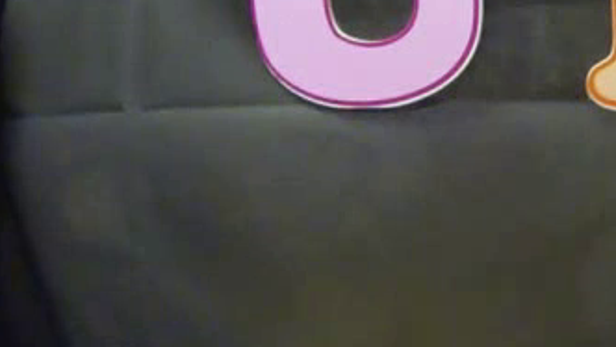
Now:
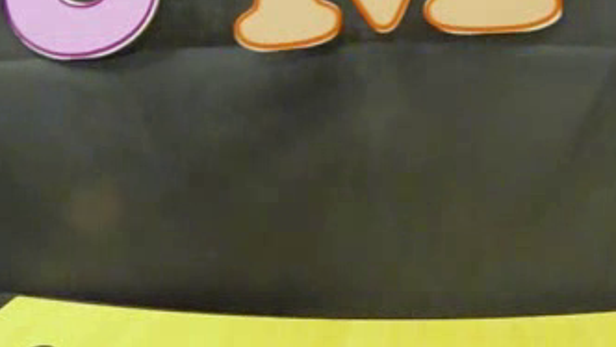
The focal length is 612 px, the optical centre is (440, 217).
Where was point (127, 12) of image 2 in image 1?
[434, 54]
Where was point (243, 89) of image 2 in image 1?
[580, 153]
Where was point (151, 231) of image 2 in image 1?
[457, 312]
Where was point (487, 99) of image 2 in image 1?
out of view
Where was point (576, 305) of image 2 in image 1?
out of view
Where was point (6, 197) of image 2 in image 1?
[263, 265]
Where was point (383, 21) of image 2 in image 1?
out of view
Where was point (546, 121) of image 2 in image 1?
out of view
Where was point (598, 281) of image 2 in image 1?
out of view
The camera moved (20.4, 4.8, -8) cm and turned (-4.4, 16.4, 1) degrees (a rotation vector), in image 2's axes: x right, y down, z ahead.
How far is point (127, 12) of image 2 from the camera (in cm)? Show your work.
In image 1: (434, 54)
Lens distortion: too large to triangulate
Depth ≈ 62.0 cm
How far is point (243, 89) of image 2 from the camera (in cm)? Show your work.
In image 1: (580, 153)
Lens distortion: too large to triangulate
Depth ≈ 66.5 cm
